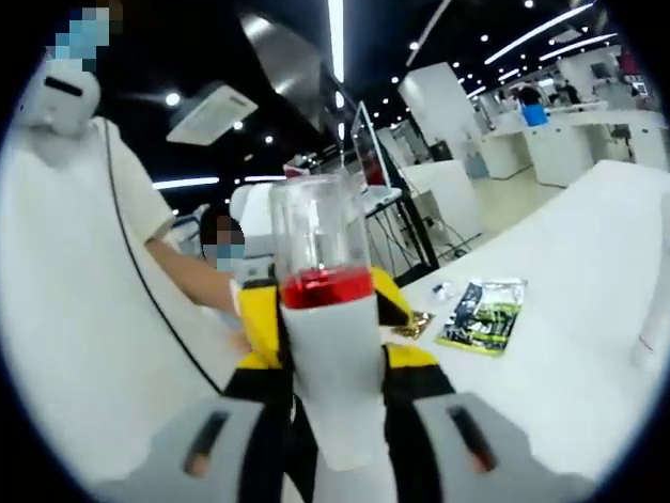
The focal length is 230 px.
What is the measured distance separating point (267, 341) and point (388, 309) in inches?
2.06

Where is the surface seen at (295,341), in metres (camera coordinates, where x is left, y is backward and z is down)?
(0.016, -0.084, 0.036)

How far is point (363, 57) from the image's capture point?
101.11 inches

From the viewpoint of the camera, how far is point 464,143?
10.759 feet

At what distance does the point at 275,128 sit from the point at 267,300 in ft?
14.844

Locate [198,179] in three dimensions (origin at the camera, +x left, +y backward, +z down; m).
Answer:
(2.647, -3.583, -1.369)

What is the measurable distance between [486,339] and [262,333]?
0.989ft

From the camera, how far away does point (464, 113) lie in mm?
3221

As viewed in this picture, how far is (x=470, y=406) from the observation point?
0.049 m

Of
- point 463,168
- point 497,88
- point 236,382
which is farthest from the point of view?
point 497,88

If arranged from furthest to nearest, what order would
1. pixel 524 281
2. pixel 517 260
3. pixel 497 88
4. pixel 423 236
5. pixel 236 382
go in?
pixel 497 88 > pixel 423 236 > pixel 517 260 > pixel 524 281 > pixel 236 382

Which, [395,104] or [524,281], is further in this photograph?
[395,104]

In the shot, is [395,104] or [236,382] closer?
[236,382]

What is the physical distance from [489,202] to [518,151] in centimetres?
135.8

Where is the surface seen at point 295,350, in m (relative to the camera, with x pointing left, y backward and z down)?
(0.016, -0.084, 0.040)

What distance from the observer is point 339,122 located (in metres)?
4.289

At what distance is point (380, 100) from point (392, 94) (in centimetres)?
33.1

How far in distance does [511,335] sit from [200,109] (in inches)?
111.36

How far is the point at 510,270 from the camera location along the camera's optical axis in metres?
0.319

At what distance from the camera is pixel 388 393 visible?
2.82 inches

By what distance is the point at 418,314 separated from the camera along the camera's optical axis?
374mm

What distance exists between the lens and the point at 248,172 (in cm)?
474.4

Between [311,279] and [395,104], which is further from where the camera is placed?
[395,104]
